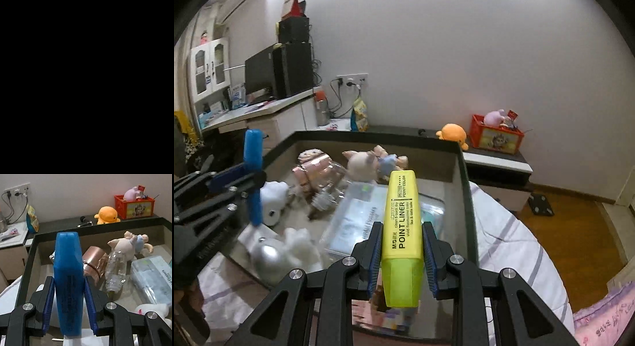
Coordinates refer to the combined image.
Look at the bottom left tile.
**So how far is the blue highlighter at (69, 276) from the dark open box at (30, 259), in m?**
0.12 m

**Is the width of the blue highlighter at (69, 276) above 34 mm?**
no

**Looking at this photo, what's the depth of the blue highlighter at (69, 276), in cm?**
10 cm

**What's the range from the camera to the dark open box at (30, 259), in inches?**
8 in

